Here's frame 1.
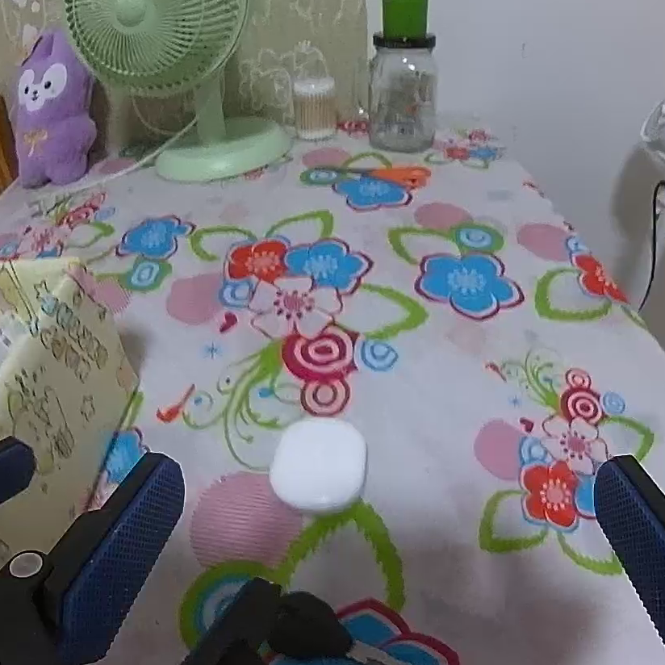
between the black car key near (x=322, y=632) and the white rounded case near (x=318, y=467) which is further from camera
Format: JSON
{"answer": "white rounded case"}

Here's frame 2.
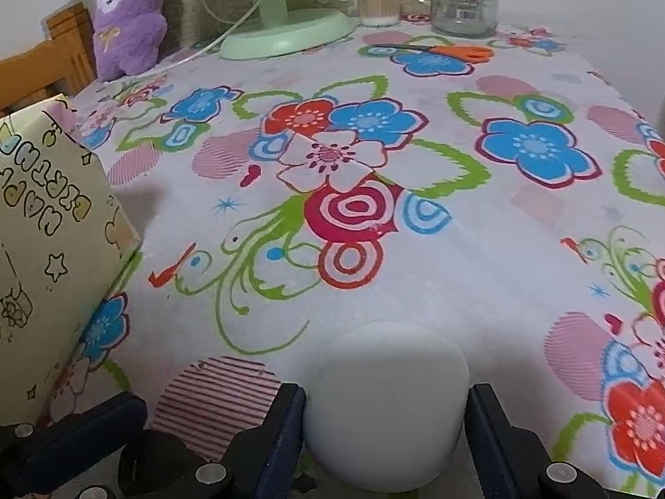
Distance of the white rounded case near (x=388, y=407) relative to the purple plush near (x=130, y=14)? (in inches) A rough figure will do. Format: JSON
{"answer_in": 24}

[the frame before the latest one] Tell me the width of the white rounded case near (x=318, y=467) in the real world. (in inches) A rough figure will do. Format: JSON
{"answer_in": 2}

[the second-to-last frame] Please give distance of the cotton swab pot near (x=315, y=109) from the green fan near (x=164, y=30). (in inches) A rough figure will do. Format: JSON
{"answer_in": 9}

